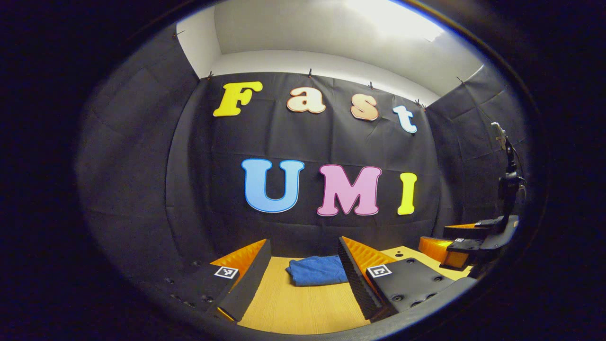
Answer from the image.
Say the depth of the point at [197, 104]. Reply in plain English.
Its depth is about 67 cm.
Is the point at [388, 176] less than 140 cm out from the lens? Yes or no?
Yes
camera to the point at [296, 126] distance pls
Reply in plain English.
Estimated at 73 cm.
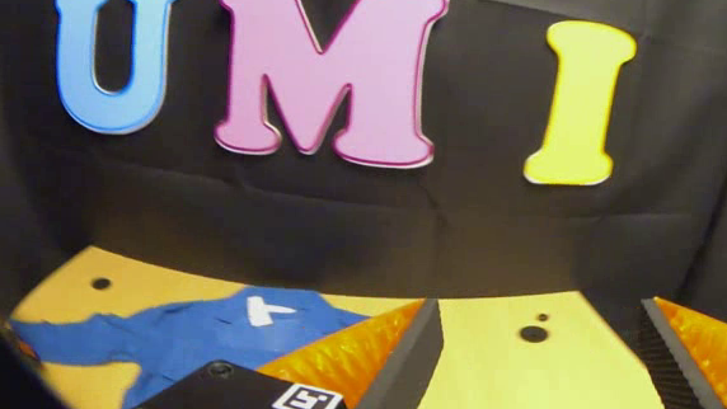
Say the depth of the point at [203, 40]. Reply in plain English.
Its depth is about 57 cm.
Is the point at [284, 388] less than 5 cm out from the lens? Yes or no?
No
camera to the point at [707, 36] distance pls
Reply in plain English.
Estimated at 47 cm.
